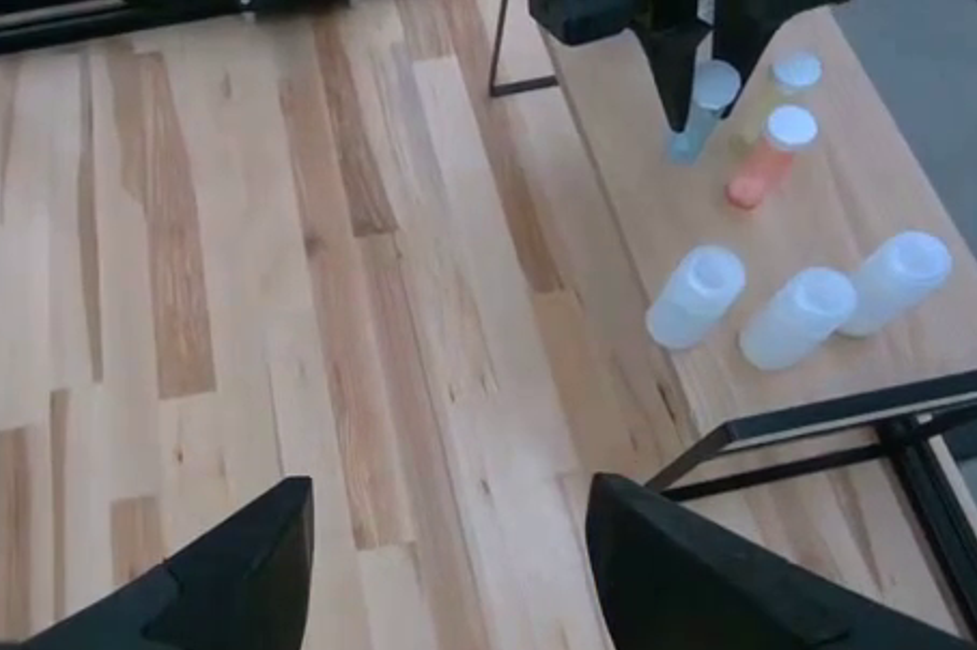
In a 1x2 grid whose cells are indexed by decreasing x, which cell contains the small blue bottle at (715, 74), column 1 or column 0? column 0
If you counted objects on each side of the photo's vertical midline, which side's count, right or left, would include the orange bottle at (793, 128)? right
Because of the small blue bottle at (715, 74), which side of the frame is the risky lane, left or right? right
